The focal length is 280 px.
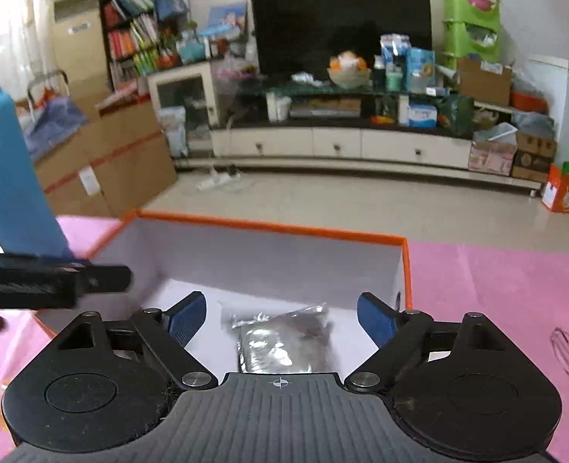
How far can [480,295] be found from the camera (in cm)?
27.3

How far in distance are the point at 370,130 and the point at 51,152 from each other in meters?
1.535

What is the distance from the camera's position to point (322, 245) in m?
0.238

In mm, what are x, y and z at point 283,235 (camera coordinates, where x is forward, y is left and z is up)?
(245, 1, -3)

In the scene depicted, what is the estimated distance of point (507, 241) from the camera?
0.918 metres

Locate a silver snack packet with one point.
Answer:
(278,341)

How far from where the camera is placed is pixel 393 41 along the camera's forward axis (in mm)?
1153

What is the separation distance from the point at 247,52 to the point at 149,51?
29.39 inches

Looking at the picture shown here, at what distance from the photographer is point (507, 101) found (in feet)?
3.375

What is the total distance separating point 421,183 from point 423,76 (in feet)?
1.811

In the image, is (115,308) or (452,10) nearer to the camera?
(115,308)

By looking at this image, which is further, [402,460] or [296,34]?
[296,34]

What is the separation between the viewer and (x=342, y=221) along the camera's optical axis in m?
1.148

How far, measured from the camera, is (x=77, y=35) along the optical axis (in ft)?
4.573

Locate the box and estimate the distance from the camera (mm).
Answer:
(271,228), 249 mm

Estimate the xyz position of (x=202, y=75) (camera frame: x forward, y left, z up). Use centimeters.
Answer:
(140.8, 46.8, 88.8)

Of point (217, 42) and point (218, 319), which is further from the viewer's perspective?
point (217, 42)

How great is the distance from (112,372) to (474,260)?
0.400m

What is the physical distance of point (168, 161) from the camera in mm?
1525
